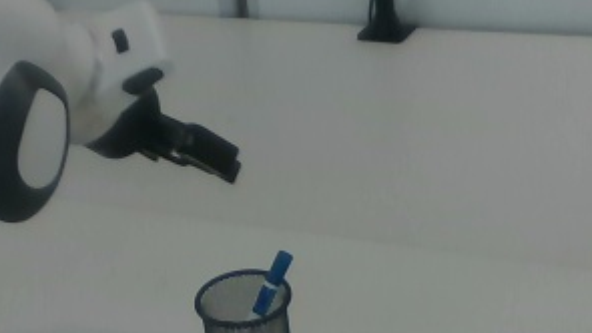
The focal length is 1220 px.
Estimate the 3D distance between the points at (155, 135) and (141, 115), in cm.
2.8
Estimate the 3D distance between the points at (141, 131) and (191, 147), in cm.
4.3
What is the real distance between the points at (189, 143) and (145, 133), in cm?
3.7
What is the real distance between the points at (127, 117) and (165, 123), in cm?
4.8
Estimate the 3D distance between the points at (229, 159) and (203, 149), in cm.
3.5
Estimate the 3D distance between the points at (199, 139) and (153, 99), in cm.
5.0
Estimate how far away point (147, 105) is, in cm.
99.2
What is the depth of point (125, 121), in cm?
97.7
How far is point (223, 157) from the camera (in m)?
1.039
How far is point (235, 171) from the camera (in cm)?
108.2
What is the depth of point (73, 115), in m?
0.929
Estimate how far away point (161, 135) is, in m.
1.014
